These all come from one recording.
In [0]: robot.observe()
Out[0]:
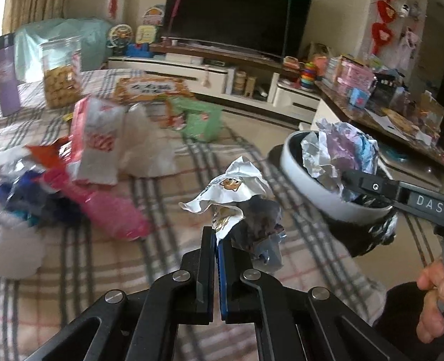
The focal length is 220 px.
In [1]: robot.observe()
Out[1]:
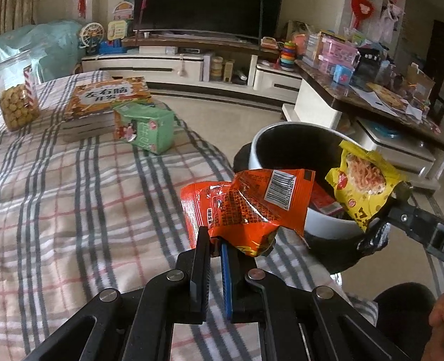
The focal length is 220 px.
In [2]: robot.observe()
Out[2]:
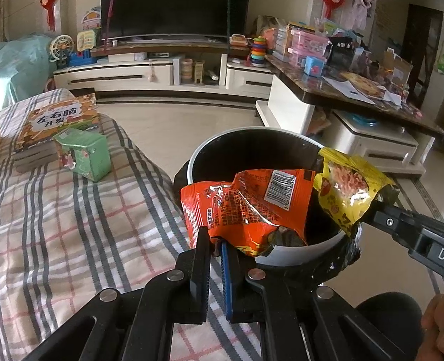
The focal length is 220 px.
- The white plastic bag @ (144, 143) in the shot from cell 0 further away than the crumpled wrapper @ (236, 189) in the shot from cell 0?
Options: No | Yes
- Yes
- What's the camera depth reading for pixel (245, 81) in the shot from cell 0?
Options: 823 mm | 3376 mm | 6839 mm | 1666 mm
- 1666 mm
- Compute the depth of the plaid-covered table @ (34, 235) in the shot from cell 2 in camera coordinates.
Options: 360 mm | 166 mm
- 166 mm
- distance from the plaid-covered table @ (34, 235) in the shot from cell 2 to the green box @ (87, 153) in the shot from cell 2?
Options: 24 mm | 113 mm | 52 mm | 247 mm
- 113 mm
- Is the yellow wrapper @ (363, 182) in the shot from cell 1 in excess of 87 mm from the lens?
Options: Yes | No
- Yes
